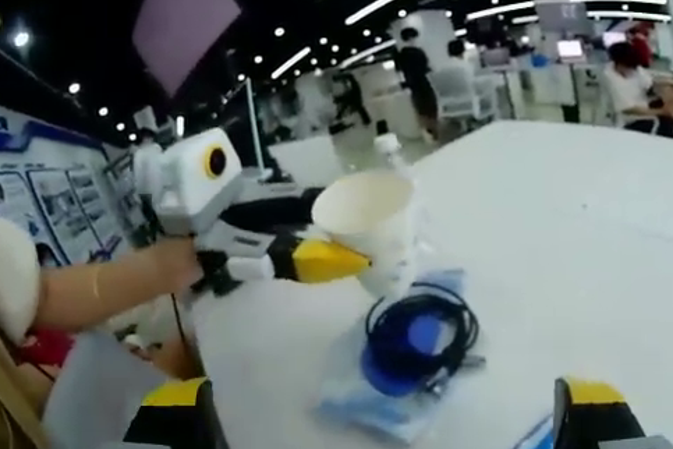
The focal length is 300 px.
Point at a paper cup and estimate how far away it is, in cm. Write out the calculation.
Location: (367, 211)
Edge pixels: (326, 234), (414, 234)
Size in the image = 414 − 326 = 88 px
Physical size ≈ 5.8 cm
Depth = focal length × physical size ÷ size in the image = 300 × 5.8 ÷ 88 = 19.8 cm
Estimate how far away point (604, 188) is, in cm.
42.2
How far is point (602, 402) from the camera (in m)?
0.064
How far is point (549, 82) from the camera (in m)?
3.420
